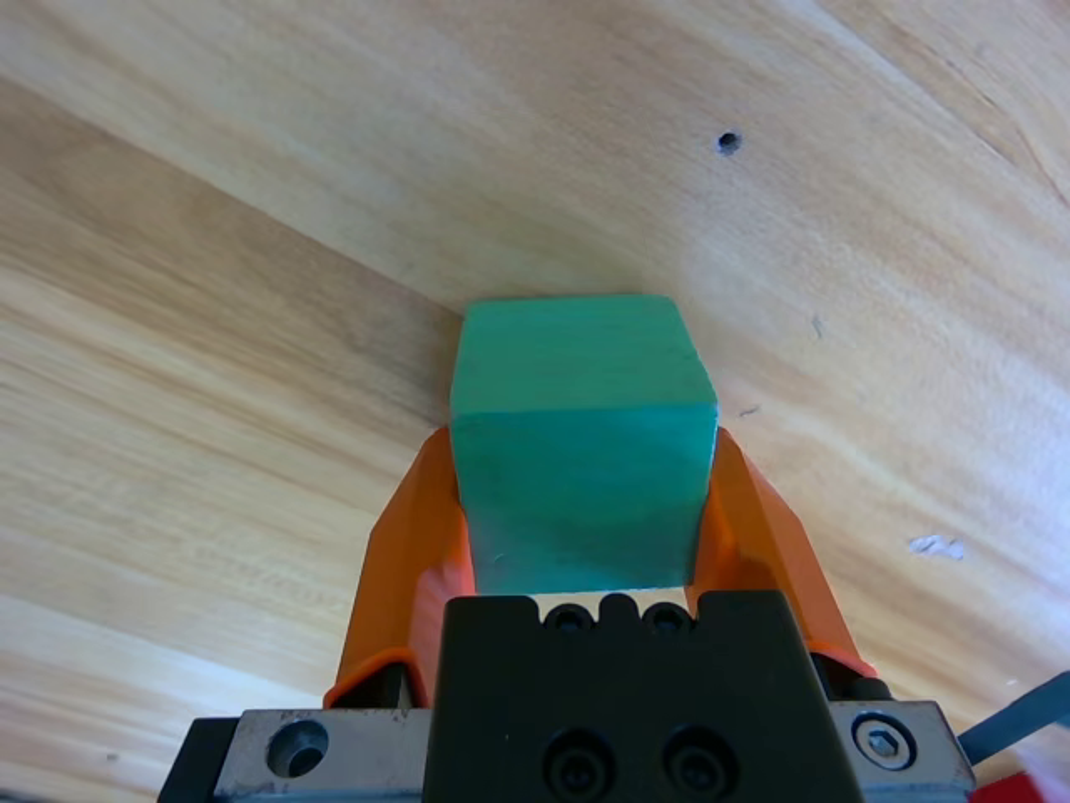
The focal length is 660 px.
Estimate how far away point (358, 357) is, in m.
0.139
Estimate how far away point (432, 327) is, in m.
0.135
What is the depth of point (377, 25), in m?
0.106
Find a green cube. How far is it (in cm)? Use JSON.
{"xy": [577, 437], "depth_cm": 10.2}
